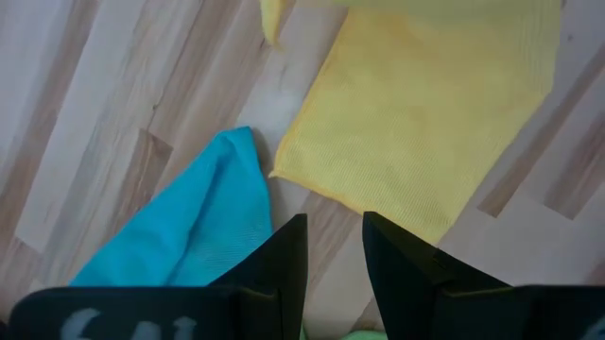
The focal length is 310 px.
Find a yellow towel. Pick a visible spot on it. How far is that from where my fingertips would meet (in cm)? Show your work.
Where the fingertips would meet: at (333, 226), depth ≈ 11.0 cm
Yellow towel: at (425, 113), depth ≈ 22.5 cm
Forward = object depth − fingertip depth = 22.5 − 11.0 = 11.5 cm
Right of the fingertips ≈ 7.9 cm
Down from the fingertips ≈ -6.3 cm
Distance = √(forward² + right² + down²) = √(11.5² + 7.9² + (-6.3)²) = 15.3 cm
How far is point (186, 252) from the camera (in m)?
0.267
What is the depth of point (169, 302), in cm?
3.5
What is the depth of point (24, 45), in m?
0.310
